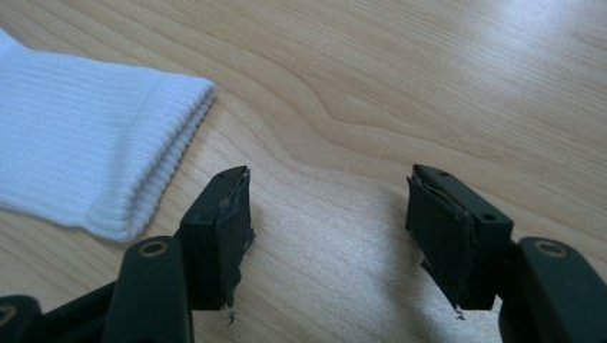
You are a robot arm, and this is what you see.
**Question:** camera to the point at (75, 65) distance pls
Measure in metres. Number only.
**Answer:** 0.138

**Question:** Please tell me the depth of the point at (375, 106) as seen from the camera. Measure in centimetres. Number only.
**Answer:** 13.2

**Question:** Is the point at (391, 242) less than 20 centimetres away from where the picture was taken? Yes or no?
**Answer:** yes

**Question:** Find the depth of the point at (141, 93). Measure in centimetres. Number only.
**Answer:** 12.5

